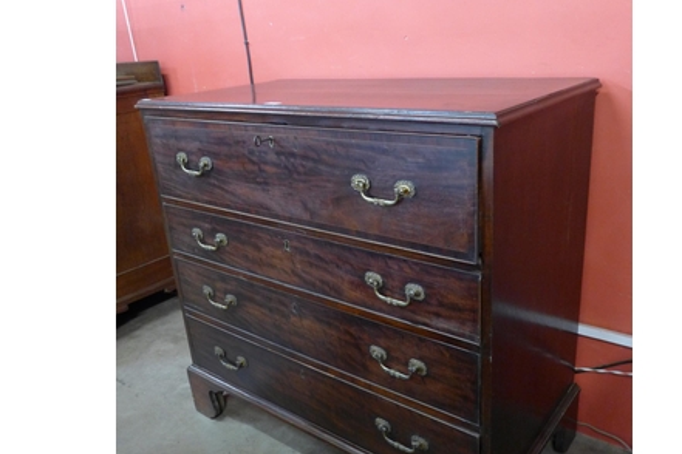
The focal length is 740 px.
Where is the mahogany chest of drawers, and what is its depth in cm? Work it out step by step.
Position in the image: (388, 269)
Endpoints: (221, 93), (560, 450)
Span in pixels = sqrt((560 - 221)**2 + (450 - 93)**2) = 492 px
Real span ~ 110.2 cm
Distance from the camera = focal length * real span / span in pixels = 740 * 110.2 / 492 = 165.7 cm
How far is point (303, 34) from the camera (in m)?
2.27
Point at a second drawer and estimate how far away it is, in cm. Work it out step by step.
Position in the image: (333, 271)
Endpoints: (169, 224), (478, 311)
Span in pixels = sqrt((478 - 169)**2 + (311 - 224)**2) = 321 px
Real span ~ 73.2 cm
Distance from the camera = focal length * real span / span in pixels = 740 * 73.2 / 321 = 168.7 cm
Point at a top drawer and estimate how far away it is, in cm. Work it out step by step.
Position in the image: (328, 179)
Endpoints: (152, 149), (477, 204)
Span in pixels = sqrt((477 - 152)**2 + (204 - 149)**2) = 330 px
Real span ~ 69.9 cm
Distance from the camera = focal length * real span / span in pixels = 740 * 69.9 / 330 = 156.7 cm
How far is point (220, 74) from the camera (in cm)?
261.8
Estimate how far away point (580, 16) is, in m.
1.74
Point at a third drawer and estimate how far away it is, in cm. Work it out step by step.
Position in the image: (341, 340)
Endpoints: (180, 278), (477, 393)
Span in pixels = sqrt((477 - 180)**2 + (393 - 278)**2) = 318 px
Real span ~ 74.6 cm
Distance from the camera = focal length * real span / span in pixels = 740 * 74.6 / 318 = 173.6 cm
